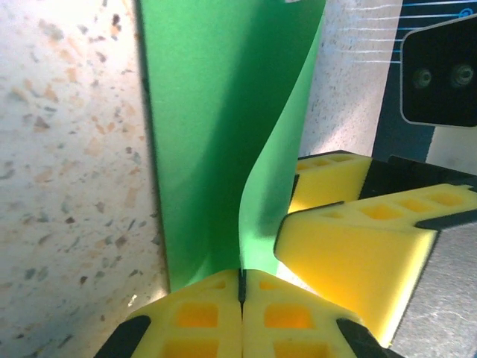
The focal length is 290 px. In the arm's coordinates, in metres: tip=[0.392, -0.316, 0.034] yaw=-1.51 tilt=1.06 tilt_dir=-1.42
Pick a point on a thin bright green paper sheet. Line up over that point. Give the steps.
Thin bright green paper sheet: pixel (231, 63)
Going straight down, the gripper lands at: (201, 268)
Gap right in the picture: about 0.018 m
Gap up in the picture: about 0.066 m
Picture right, in the arm's axes = (cos(yaw), sin(yaw)) = (cos(-1.51), sin(-1.51)) = (0.061, -0.998)
Picture up, in the arm's axes = (-sin(yaw), cos(yaw)) = (0.998, 0.061)
Move = gap right * picture right + gap up * picture up = 0.018 * (0.061, -0.998) + 0.066 * (0.998, 0.061) = (0.067, -0.014) m
New position = tip + move = (0.392, -0.316) + (0.067, -0.014) = (0.459, -0.330) m
Length of the move = sqrt(0.067^2 + (-0.014)^2) = 0.068 m
Lined up before moving (within 0.02 m)? 0.068 >= 0.02, so no
